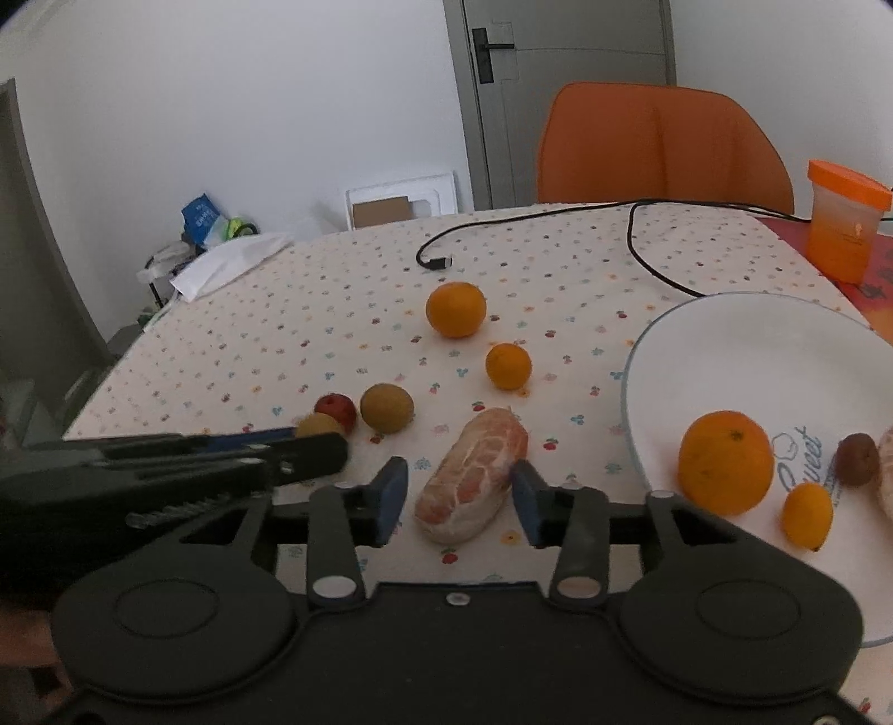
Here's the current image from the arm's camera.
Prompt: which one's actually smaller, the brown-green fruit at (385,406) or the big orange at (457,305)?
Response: the brown-green fruit

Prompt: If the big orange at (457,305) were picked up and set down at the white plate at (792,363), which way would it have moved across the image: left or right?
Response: right

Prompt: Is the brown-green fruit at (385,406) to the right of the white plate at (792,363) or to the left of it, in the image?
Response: left

